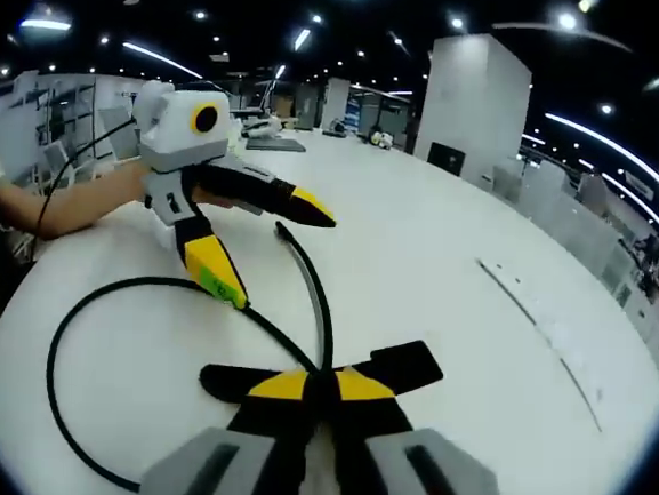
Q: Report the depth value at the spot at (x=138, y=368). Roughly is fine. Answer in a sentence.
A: As far as I can tell, the spot at (x=138, y=368) is 4 in from the camera.
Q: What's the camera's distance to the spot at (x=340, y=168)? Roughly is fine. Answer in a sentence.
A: In camera coordinates, the spot at (x=340, y=168) has a depth of 22 in.
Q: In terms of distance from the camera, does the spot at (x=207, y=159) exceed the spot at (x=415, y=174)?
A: no
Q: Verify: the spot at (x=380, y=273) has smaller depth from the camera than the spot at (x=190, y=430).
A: no
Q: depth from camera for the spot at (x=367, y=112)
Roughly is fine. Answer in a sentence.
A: The photo places the spot at (x=367, y=112) at a depth of 217 in.
